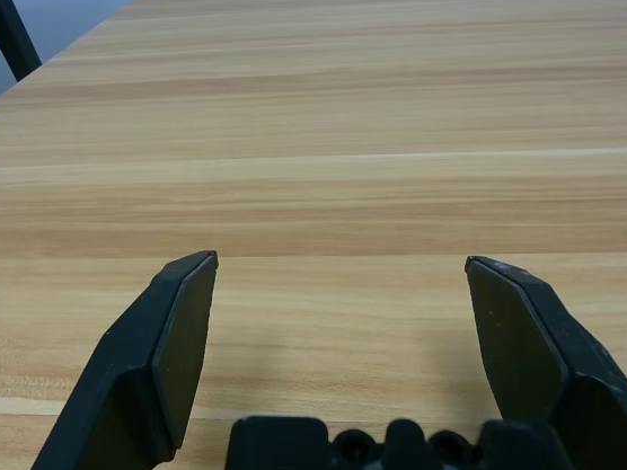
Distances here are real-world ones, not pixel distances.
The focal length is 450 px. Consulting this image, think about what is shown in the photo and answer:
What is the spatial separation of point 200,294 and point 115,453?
4.2cm

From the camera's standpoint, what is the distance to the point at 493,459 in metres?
0.059

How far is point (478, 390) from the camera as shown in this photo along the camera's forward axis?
135 millimetres

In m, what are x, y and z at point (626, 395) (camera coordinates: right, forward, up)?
(0.051, 0.071, -0.026)

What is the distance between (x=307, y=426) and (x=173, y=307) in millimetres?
43

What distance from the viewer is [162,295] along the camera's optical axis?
95mm

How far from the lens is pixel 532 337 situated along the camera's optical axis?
8.8 cm

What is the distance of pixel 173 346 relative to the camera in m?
0.088

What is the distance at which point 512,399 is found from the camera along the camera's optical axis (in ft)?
0.310

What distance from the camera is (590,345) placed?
0.265 feet

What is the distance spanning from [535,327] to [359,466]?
4.9 cm

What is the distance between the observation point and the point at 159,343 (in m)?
0.084

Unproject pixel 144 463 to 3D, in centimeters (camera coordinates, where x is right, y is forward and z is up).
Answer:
(-3.3, 8.4, -4.4)

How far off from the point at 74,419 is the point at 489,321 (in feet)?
0.294

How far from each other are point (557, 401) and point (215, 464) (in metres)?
0.093

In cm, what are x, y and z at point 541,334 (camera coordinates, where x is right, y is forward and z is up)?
(4.4, 8.5, -1.9)

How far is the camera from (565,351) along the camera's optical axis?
0.262 ft
